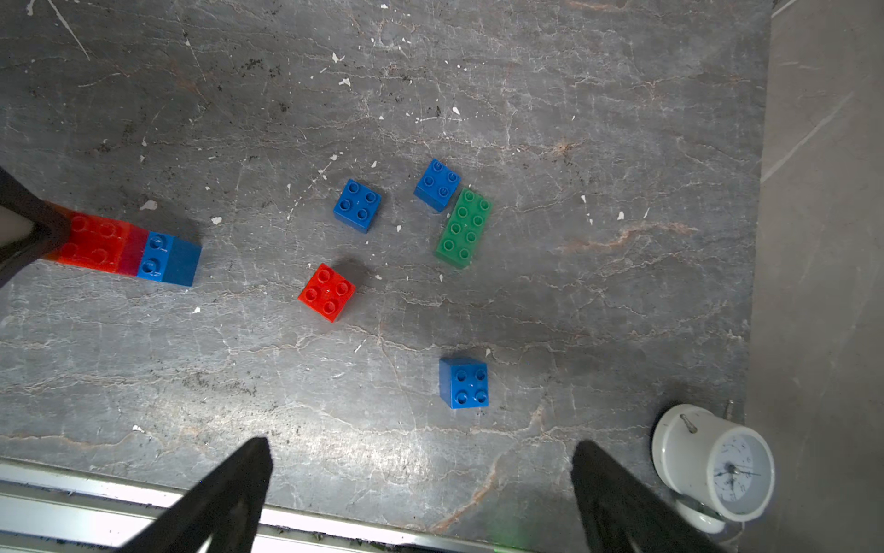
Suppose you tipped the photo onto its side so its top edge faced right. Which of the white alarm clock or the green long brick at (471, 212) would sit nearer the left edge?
The white alarm clock.
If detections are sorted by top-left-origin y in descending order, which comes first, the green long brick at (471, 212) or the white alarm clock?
The white alarm clock.
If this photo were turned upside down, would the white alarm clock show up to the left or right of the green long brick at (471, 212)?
Left.
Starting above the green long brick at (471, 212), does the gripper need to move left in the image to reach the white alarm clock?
No.
